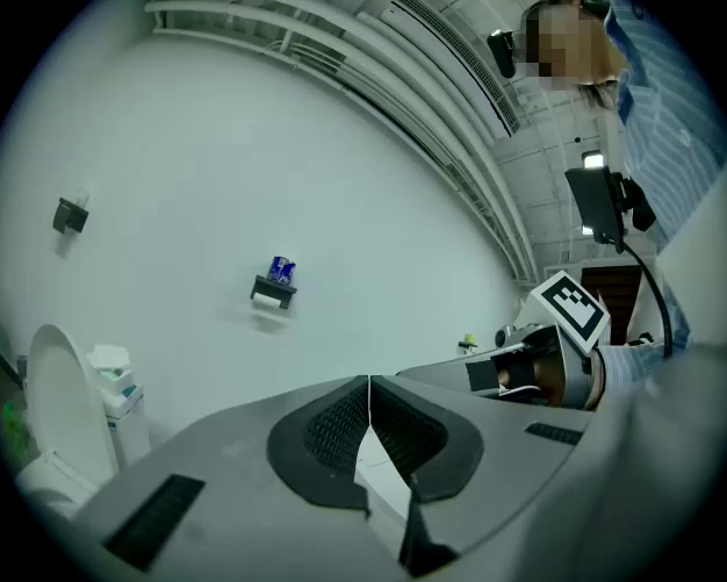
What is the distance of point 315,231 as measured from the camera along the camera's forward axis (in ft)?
2.712

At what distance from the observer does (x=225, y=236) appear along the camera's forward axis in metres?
0.607

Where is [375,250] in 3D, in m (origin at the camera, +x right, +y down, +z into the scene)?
(0.073, -0.243, 1.026)

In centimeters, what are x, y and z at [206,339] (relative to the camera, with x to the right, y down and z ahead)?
(-63.5, 19.7, 55.7)

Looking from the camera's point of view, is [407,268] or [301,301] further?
[407,268]

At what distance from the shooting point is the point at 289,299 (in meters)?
0.755

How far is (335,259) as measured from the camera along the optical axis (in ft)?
2.895

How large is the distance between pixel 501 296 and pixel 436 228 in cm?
202.8

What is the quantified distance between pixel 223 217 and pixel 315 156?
592mm

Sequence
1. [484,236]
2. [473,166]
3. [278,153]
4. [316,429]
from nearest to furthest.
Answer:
[316,429] < [278,153] < [473,166] < [484,236]

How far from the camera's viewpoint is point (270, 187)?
70.0 centimetres

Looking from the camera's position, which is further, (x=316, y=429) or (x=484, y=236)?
(x=484, y=236)

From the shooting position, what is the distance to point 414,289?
1204 millimetres

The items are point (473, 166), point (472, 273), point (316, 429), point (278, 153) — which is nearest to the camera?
point (316, 429)

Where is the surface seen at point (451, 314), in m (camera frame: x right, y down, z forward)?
(0.795, 0.212, 1.484)

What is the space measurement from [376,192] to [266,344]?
107.7cm

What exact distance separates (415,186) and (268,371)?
5.230ft

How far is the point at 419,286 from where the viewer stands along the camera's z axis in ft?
4.067

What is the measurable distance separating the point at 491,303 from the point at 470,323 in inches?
30.90

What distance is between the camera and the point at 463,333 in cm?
162.7

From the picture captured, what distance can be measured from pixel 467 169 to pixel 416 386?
2049mm

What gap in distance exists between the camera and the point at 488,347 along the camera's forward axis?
6.817 feet
